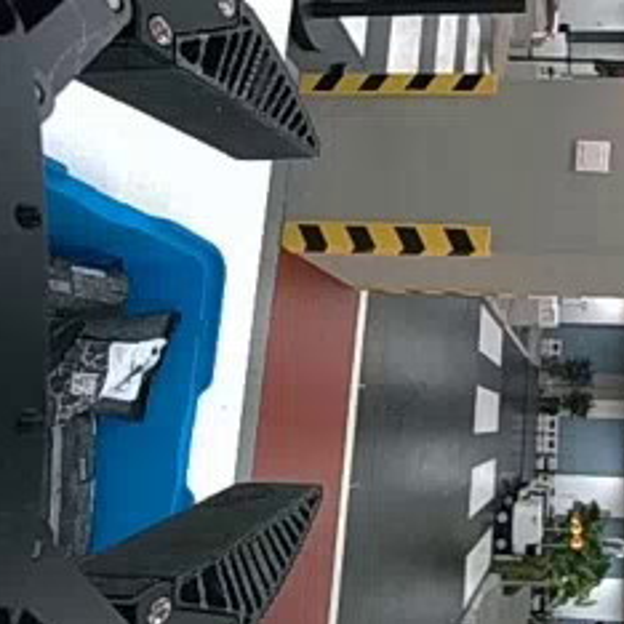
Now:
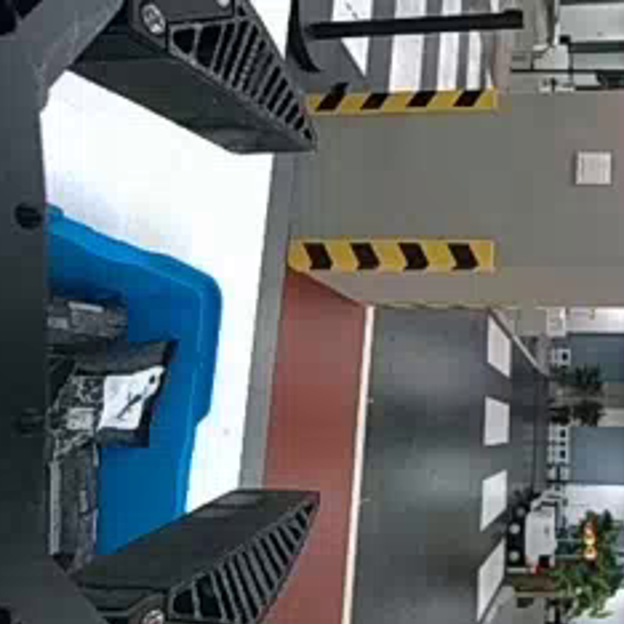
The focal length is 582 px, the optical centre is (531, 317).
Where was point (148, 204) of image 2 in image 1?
[150, 170]
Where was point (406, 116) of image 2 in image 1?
[404, 98]
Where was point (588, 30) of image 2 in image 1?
[587, 20]
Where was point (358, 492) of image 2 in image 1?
[348, 476]
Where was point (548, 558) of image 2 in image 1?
[534, 547]
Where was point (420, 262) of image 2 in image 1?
[416, 246]
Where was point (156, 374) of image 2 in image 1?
[158, 346]
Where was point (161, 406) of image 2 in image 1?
[159, 381]
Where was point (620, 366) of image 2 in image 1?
[610, 358]
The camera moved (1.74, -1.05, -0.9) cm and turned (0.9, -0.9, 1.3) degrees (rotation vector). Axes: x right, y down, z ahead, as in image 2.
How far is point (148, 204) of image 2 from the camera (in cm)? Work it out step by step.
In image 1: (150, 170)
Lens distortion: small
With the camera's turn undone = (150, 170) rotated by (-0.9, 0.9, -1.3) degrees = (161, 190)
Disparity in y = 190 - 204 = -14 px
Pixels from centre = 190 - 317 = -127 px
Depth = (focal length * move down - pixels from centre * move ahead) / disparity = (582 * (-1.05) - (-127) * (-0.9)) / (-14) = (-611.1 - 114.3) / (-14) = -725.4 / (-14) = 51.8 cm
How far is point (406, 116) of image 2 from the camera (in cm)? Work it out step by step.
In image 1: (404, 98)
Lens distortion: small
With the camera's turn undone = (404, 98) rotated by (-0.9, 0.9, -1.3) degrees = (409, 112)
Disparity in y = 112 - 116 = -4 px, too small to triangulate
Depth by eye: about 226.0 cm
